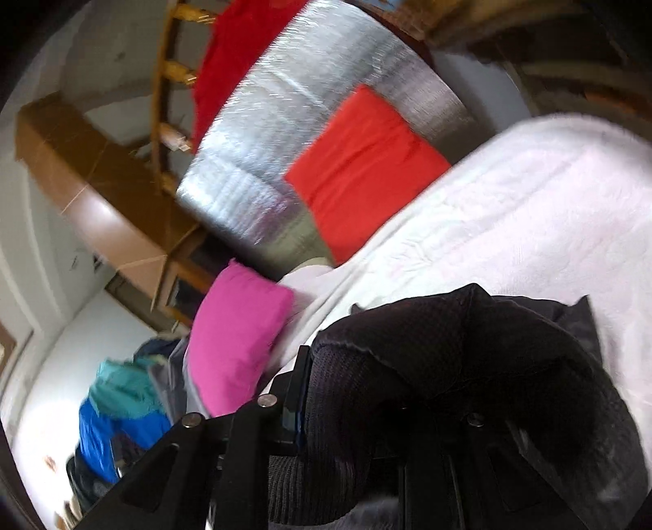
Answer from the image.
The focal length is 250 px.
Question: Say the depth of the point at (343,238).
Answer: 62.8 centimeters.

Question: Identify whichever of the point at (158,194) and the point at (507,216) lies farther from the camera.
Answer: The point at (158,194) is further away.

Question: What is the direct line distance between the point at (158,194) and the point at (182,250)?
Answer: That's roughly 35.1 centimeters.

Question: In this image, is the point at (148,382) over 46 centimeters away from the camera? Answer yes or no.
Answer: yes

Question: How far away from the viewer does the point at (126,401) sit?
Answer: Looks like 62.9 centimeters.

